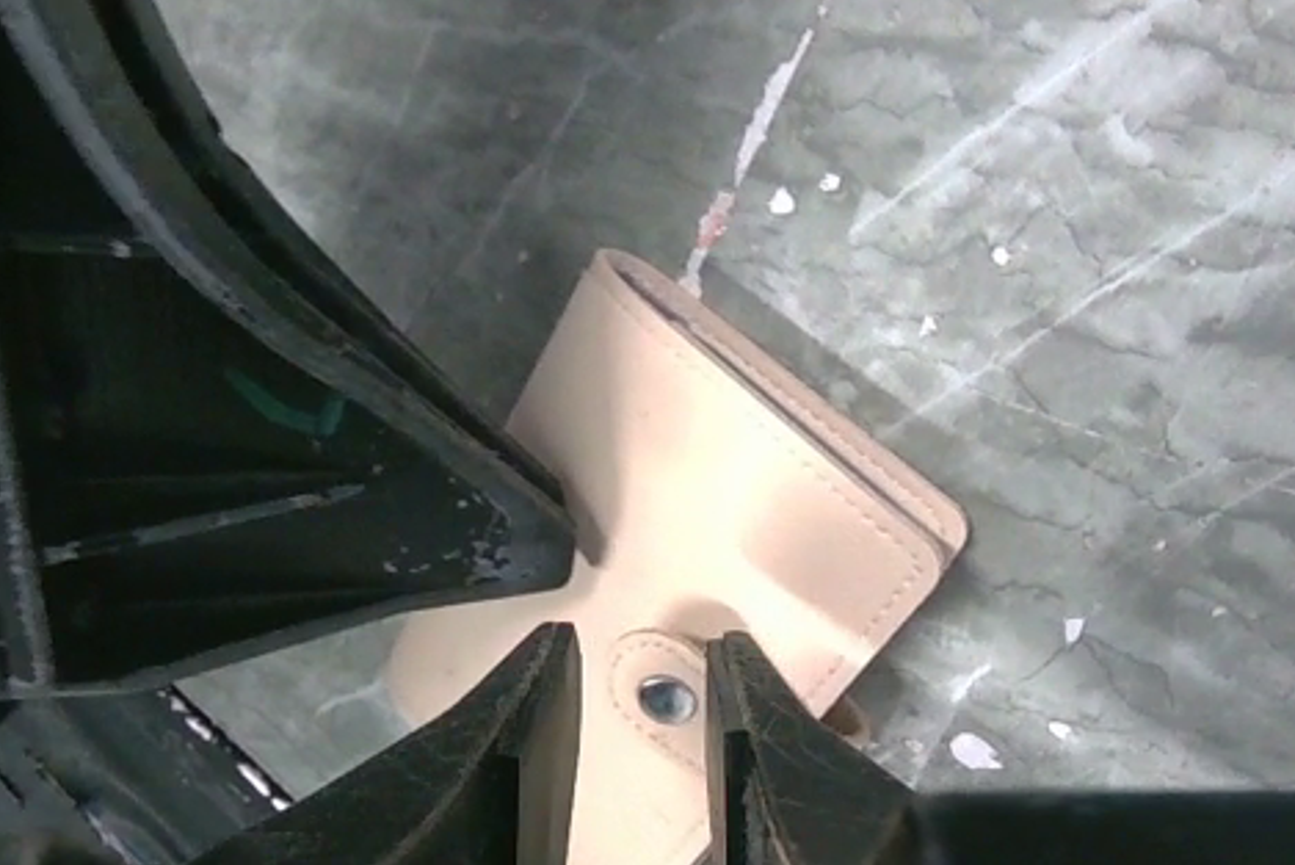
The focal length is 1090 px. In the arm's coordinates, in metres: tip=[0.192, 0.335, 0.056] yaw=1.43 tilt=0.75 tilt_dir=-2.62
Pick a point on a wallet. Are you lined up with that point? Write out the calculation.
Wallet: at (733, 507)
Spot straight below the gripper: (754, 573)
Gap right in the image: about -0.004 m
Gap up in the image: about 0.011 m
Image right, in the arm's axes = (cos(yaw), sin(yaw)) = (cos(1.43), sin(1.43)) = (0.140, 0.990)
Image up, in the arm's axes = (-sin(yaw), cos(yaw)) = (-0.990, 0.140)
Move = gap right * image right + gap up * image up = -0.004 * (0.140, 0.990) + 0.011 * (-0.990, 0.140) = (-0.011, -0.002) m
Goal = tip + move = (0.192, 0.335) + (-0.011, -0.002) = (0.181, 0.333) m
Distance to move = sqrt((-0.011)^2 + (-0.002)^2) = 0.011 m
Lined up (within 0.02 m)? 0.011 < 0.02, so yes
